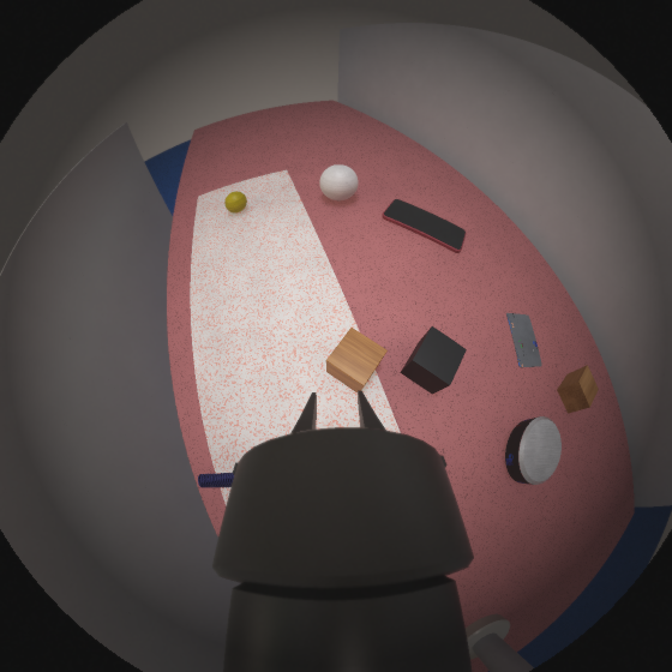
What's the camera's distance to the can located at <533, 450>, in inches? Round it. 7 inches
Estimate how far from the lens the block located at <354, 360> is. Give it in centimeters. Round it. 22 centimeters
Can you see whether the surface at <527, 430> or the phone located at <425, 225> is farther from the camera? the phone located at <425, 225>
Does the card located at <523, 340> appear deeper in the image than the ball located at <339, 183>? no
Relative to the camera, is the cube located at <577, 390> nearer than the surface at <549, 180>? yes
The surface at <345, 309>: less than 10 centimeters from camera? no
